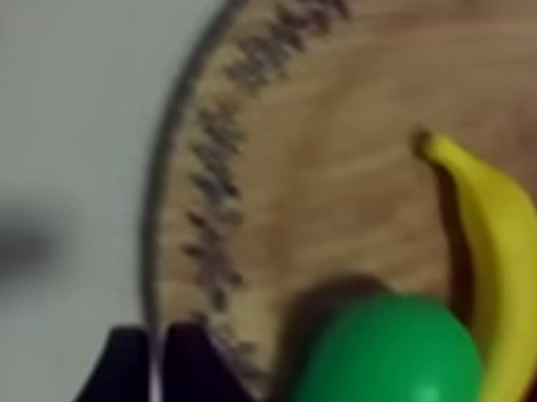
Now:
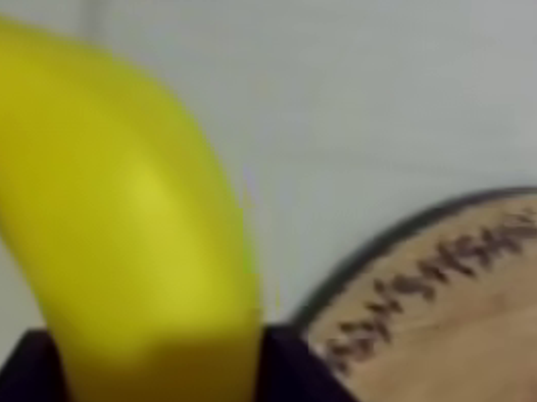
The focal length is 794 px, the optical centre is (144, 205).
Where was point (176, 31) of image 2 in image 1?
out of view
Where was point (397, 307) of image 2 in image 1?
out of view
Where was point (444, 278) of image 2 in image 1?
out of view
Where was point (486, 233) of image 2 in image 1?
out of view
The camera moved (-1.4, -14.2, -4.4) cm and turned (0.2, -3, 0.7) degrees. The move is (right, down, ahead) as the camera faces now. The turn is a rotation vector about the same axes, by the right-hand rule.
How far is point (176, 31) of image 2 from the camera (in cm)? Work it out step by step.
In image 1: out of view, so can't triangulate
Depth ≈ 34.7 cm
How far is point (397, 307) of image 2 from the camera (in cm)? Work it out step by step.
In image 1: out of view, so can't triangulate
Depth ≈ 35.6 cm
